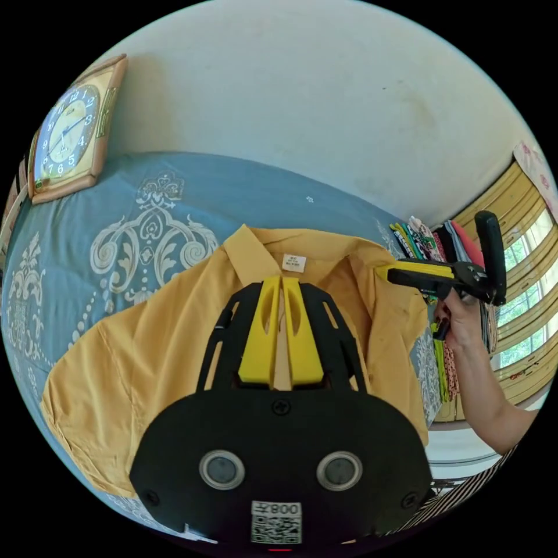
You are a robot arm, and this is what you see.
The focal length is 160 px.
Input: Which one is deeper in the image, the spot at x=237, y=163 or the spot at x=137, y=278?
Output: The spot at x=237, y=163.
Input: how far apart the spot at x=158, y=292 and the spot at x=333, y=210
In cm, please. Round it. Write numbers in words.
Output: Fifty-two centimetres.
Input: For this image, determine the depth of the spot at x=194, y=345. In cm, please. Round it. Write numbers in words.
Output: Nineteen centimetres.
